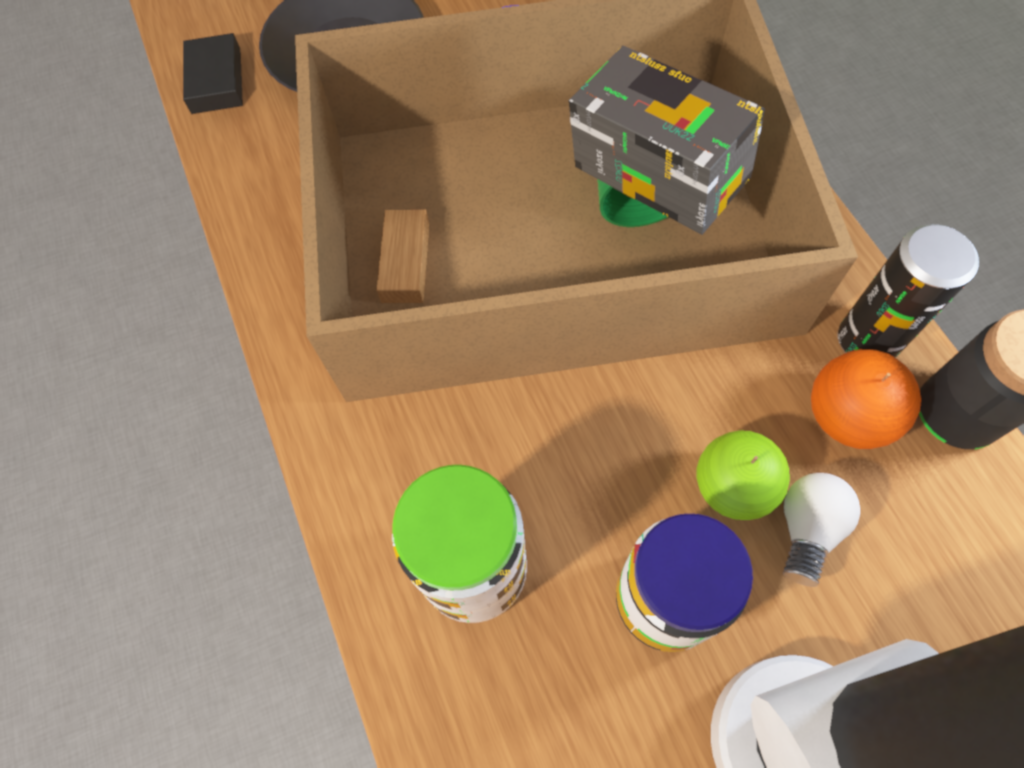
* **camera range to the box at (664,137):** 55 cm
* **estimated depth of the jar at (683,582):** 46 cm
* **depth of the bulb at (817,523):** 55 cm
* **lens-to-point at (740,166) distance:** 58 cm
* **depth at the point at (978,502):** 59 cm
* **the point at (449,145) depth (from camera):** 76 cm
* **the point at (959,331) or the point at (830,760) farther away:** the point at (959,331)
